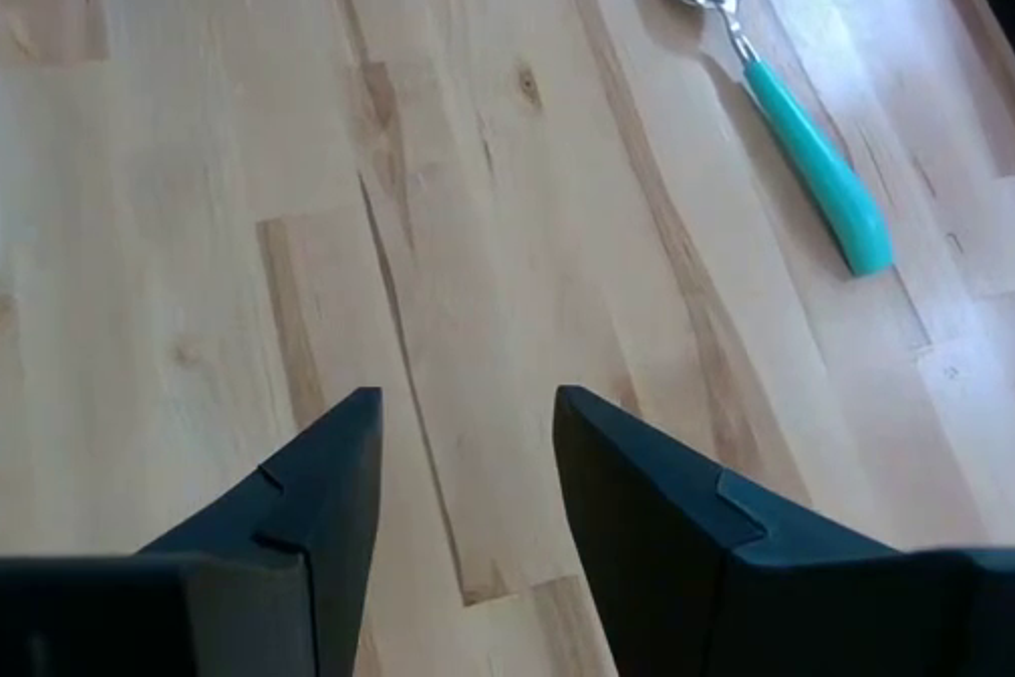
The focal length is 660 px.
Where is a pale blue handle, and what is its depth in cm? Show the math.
Pixel: (856, 222)
Opposite edges: (770, 69), (881, 268)
Size in pixels = √((881 - 770)² + (268 - 69)²) = 228 px
True size ≈ 10.2 cm
Distance = focal length · true size / size in pixels = 660 · 10.2 / 228 = 29.5 cm
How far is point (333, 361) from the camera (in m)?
0.24
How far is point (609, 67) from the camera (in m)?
0.30
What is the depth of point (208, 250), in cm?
24.7
